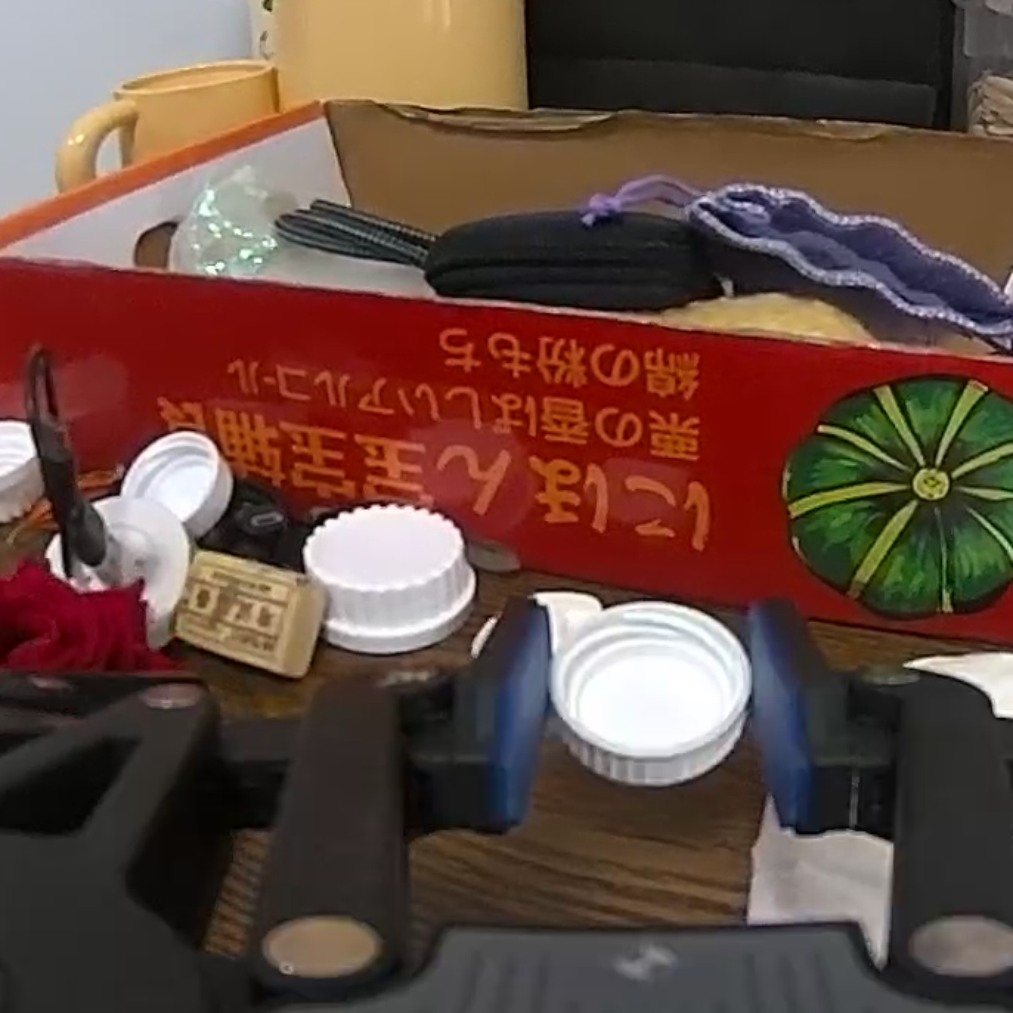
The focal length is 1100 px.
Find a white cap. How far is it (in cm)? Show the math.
Location: (395, 569)
Endpoints: (326, 596), (466, 556)
Apparent span = √((466 − 326)² + (596 − 556)²) = 146 px
Physical span ≈ 3.3 cm
Distance = focal length × physical span / apparent span = 1100 × 3.3 / 146 = 24.9 cm
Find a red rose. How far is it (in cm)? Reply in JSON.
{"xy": [25, 623], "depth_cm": 18.2}
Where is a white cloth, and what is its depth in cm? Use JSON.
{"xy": [838, 876], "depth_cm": 16.3}
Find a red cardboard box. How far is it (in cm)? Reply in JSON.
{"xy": [879, 483], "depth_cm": 22.6}
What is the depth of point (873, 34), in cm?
58.0
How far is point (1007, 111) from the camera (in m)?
0.558
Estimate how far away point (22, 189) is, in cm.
104.4
